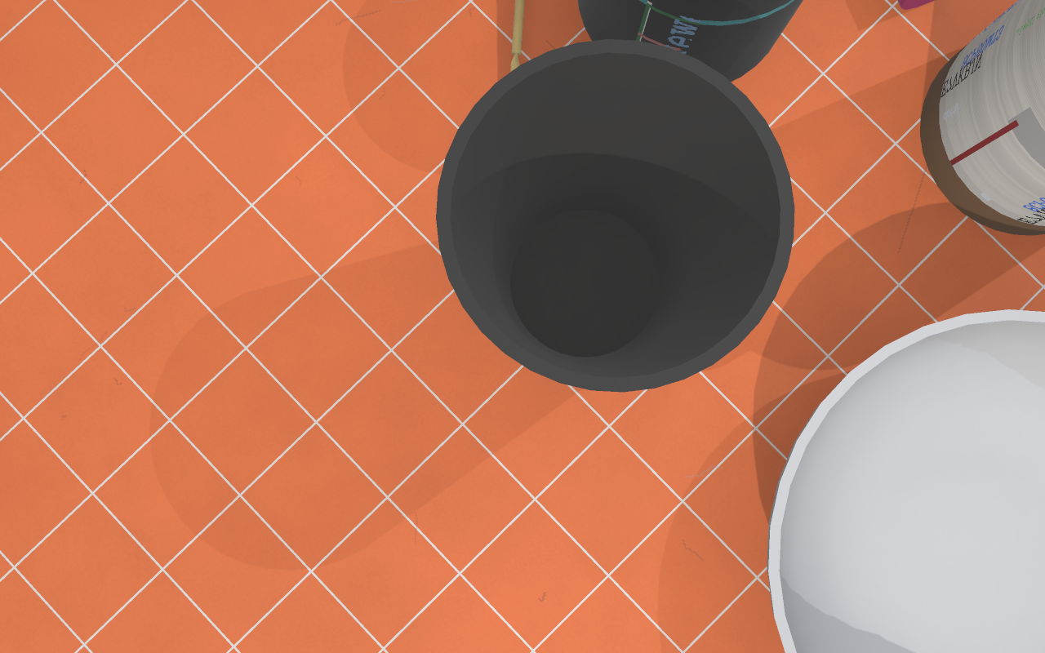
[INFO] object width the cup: 0.075 metres
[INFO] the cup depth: 0.315 metres
